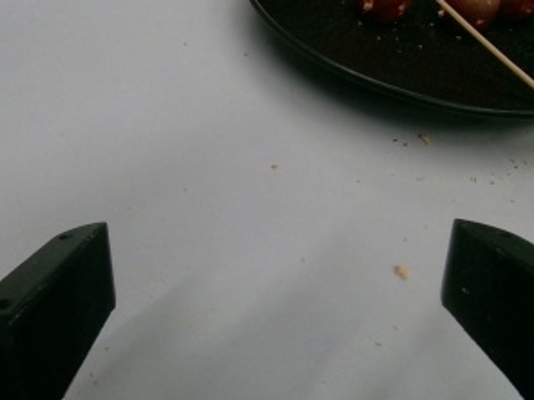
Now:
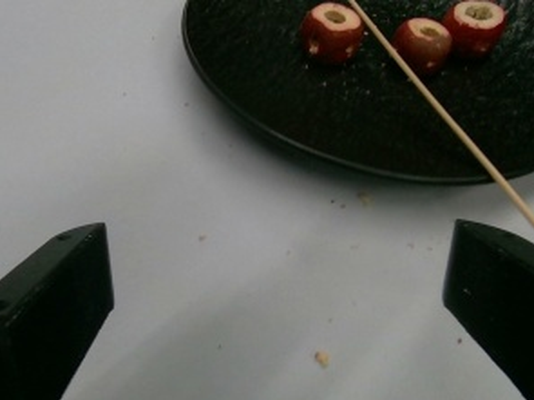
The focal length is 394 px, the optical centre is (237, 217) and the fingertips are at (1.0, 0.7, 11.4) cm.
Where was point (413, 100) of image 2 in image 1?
[464, 55]
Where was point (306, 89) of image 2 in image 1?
[362, 41]
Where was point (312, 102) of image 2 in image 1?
[369, 52]
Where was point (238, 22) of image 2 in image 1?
out of view
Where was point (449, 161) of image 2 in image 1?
[510, 101]
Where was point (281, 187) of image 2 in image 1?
[344, 127]
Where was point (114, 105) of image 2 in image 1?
[176, 53]
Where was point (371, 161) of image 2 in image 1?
[438, 96]
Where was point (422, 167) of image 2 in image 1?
[486, 103]
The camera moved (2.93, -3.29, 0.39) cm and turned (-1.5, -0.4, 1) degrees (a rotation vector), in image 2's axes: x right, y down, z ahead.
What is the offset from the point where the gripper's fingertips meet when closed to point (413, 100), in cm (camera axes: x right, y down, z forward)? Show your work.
Match in image 1: (464, 55)
Lens distortion: small
Without the rotation = (464, 55) rotated by (1.5, 0.4, -1) degrees = (467, 38)
Disparity in y = 38 − 100 = -62 px
Pixels from centre = 38 − 217 = -179 px
Depth = (focal length × move down − pixels from centre × move ahead) ÷ disparity = (394 × (-3.29) − (-179) × 0.39) ÷ (-62) = (-1296.26 − (-69.81)) ÷ (-62) = -1226.45 ÷ (-62) = 19.8 cm
Right of the camera = (x − centre x) × depth ÷ focal length = (413 − 237) × 19.8 ÷ 394 = 8.8 cm
Down from the camera = (y − centre y) × depth ÷ focal length = (100 − 217) × 19.8 ÷ 394 = -5.9 cm
Offset = (right, down, depth) − fingertips = (8.8, -5.9, 19.8) − (1.0, 0.7, 11.4) = (7.8, -6.6, 8.4) cm
Between the fingers? no
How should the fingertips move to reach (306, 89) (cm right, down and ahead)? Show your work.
Match in image 1: (362, 41)
Lens distortion: small
Without the rotation = (362, 41) rotated by (1.5, 0.4, -1) degrees = (363, 26)
Disparity in y = 26 − 89 = -63 px
Pixels from centre = 26 − 217 = -191 px
Depth = (focal length × move down − pixels from centre × move ahead) ÷ disparity = (394 × (-3.29) − (-191) × 0.39) ÷ (-63) = (-1296.26 − (-74.49)) ÷ (-63) = -1221.77 ÷ (-63) = 19.4 cm
Right of the camera = (x − centre x) × depth ÷ focal length = (306 − 237) × 19.4 ÷ 394 = 3.4 cm
Down from the camera = (y − centre y) × depth ÷ focal length = (89 − 217) × 19.4 ÷ 394 = -6.3 cm
Offset = (right, down, depth) − fingertips = (3.4, -6.3, 19.4) − (1.0, 0.7, 11.4) = (2.4, -7.0, 8.0) cm
Between the fingers? no
